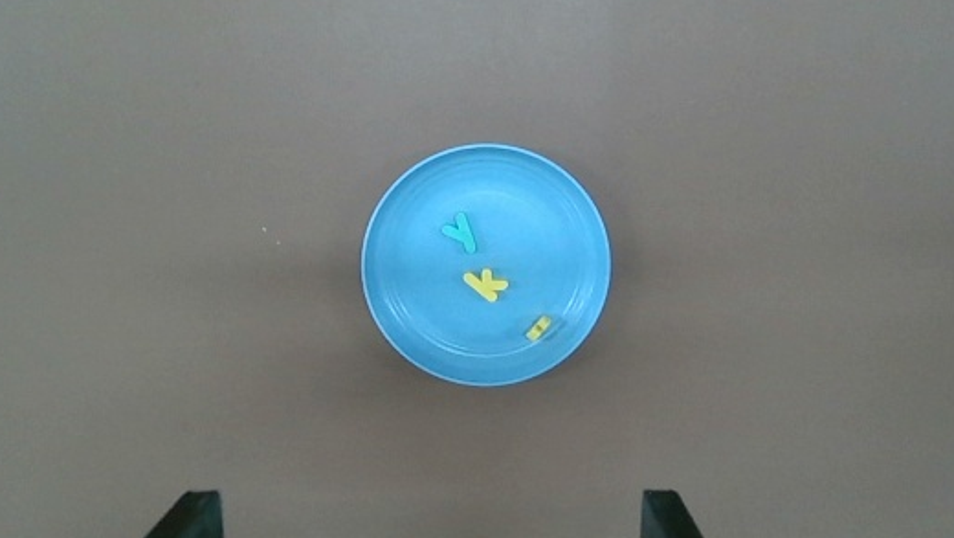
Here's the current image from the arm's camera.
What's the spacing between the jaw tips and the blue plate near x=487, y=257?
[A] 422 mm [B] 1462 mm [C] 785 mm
[A]
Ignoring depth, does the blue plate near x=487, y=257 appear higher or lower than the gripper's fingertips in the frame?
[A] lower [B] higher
[B]
